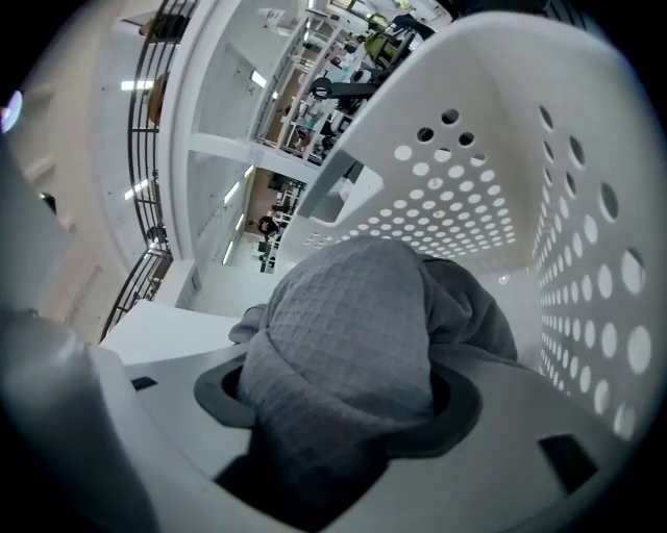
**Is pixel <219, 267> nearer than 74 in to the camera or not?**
no

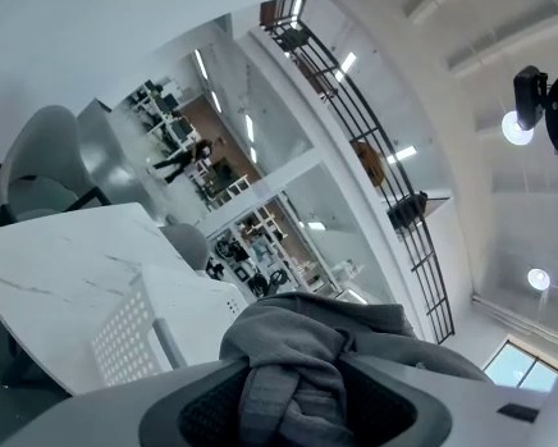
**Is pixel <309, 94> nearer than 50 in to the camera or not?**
no

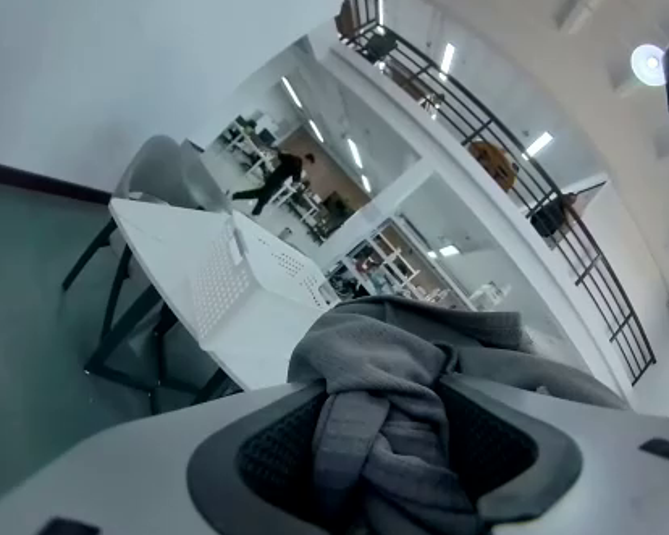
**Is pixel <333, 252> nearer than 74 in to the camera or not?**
no

